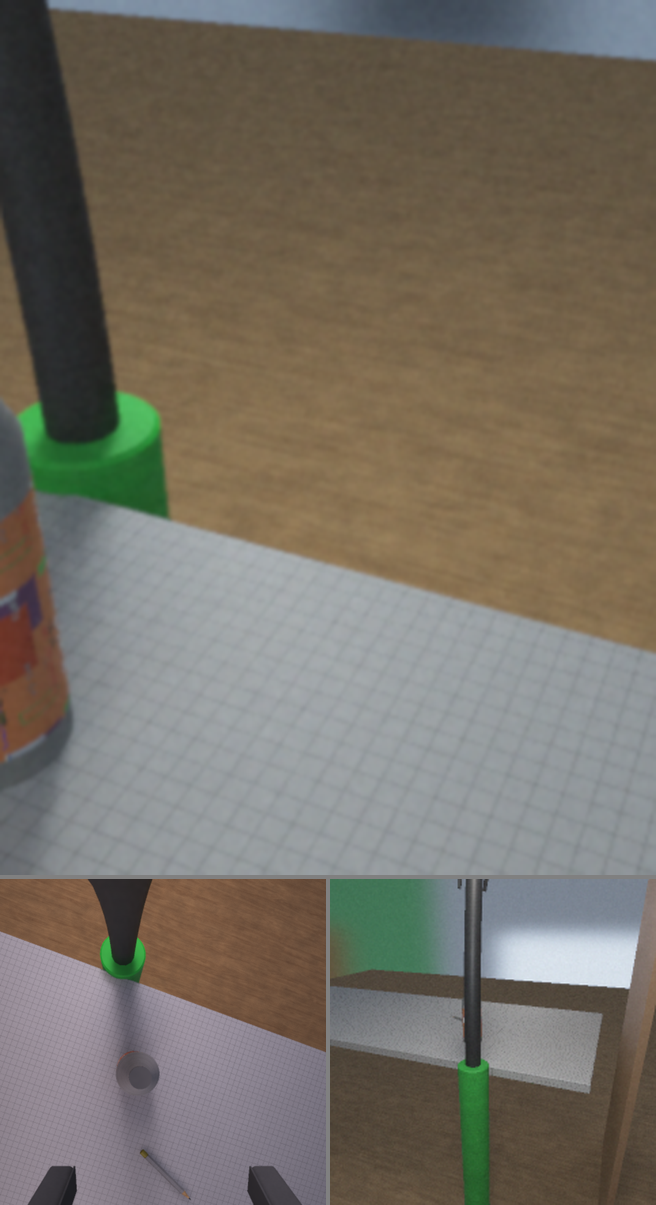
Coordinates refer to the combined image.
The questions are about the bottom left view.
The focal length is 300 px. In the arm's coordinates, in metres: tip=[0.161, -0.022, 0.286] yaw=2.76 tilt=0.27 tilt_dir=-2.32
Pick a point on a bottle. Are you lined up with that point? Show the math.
Bottle: at (137, 1073)
Spot straight below the gripper: (132, 1086)
Error right in the image ~ 0.006 m
Error up in the image ~ 0.017 m
Image right, in the arm's axes = (cos(yaw), sin(yaw)) = (cos(2.76), sin(2.76)) = (-0.928, 0.372)
Image up, in the arm's axes = (-sin(yaw), cos(yaw)) = (-0.372, -0.928)
Move = error right * image right + error up * image up = 0.006 * (-0.928, 0.372) + 0.017 * (-0.372, -0.928) = (-0.012, -0.014) m
New position = tip + move = (0.161, -0.022) + (-0.012, -0.014) = (0.149, -0.036) m
Length of the move = sqrt((-0.012)**2 + (-0.014)**2) = 0.018 m
Lined up (within 0.02 m)? 0.018 < 0.02, so yes
